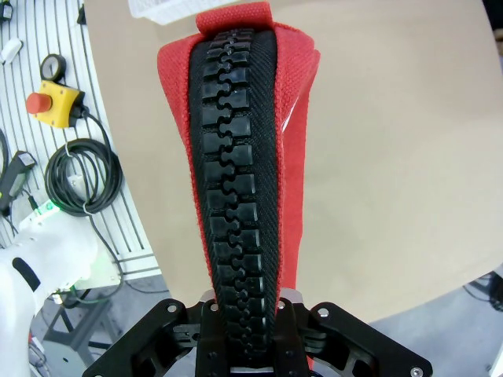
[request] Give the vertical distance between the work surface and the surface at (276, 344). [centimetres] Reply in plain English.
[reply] It's 28 cm up.
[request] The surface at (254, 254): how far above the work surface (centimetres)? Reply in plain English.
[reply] It's 28 cm up.
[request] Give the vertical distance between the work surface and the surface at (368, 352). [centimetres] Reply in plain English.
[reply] It's 28 cm up.
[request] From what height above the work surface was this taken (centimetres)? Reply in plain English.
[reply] It's 34 cm up.
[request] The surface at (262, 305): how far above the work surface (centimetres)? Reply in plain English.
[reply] It's 28 cm up.
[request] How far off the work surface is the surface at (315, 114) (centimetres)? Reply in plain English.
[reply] It's 0 cm up.
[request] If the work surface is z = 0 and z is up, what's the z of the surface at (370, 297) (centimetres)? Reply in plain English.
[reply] It's 0 cm up.
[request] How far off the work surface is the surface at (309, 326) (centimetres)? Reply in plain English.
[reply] It's 26 cm up.
